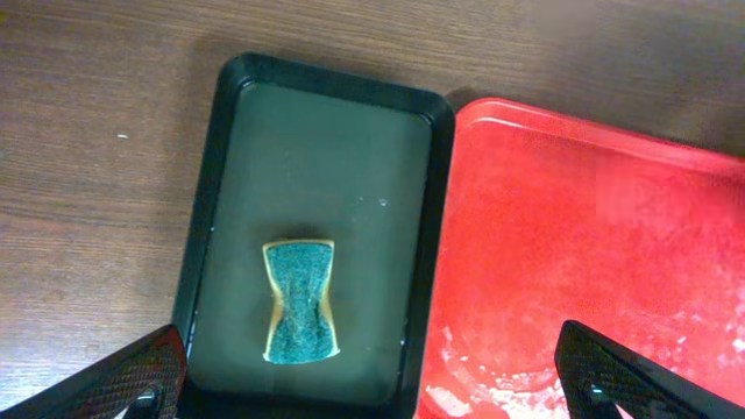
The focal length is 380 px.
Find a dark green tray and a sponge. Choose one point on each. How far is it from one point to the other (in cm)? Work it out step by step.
Dark green tray: pixel (234, 187), depth ≈ 31.1 cm
Sponge: pixel (300, 302), depth ≈ 28.8 cm
Difference in the image plane ≈ 10.6 cm
Depth difference = 31.1 - 28.8 = 2.3 cm
Straight-line distance = √(difference in the image plane² + depth difference²) = √(10.6² + 2.3²) = 10.8 cm
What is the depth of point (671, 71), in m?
0.402
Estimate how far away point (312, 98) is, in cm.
32.9
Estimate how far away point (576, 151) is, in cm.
37.0
